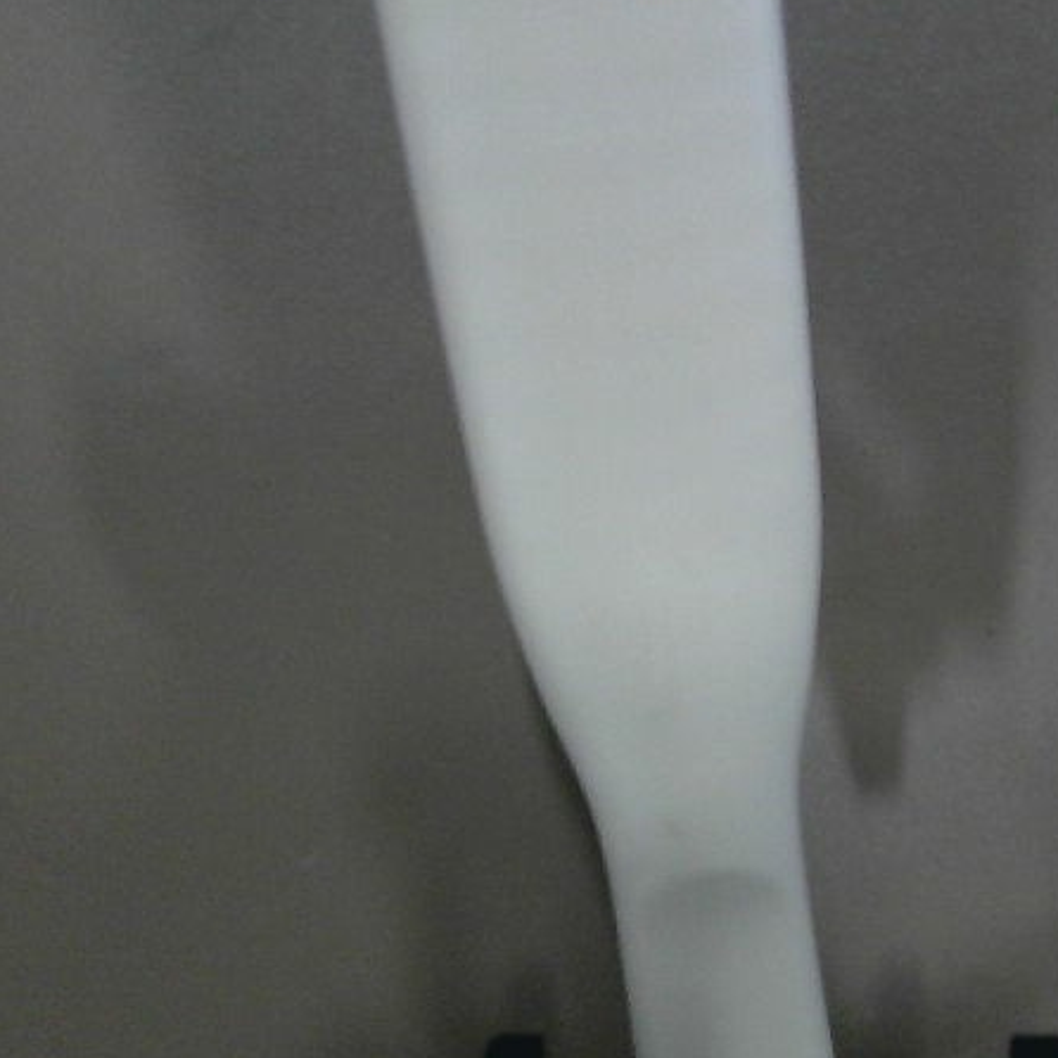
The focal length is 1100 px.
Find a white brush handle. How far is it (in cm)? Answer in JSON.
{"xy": [587, 72], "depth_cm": 12.7}
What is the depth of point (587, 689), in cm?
14.9
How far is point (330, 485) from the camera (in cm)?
17.6
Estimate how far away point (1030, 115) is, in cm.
16.7
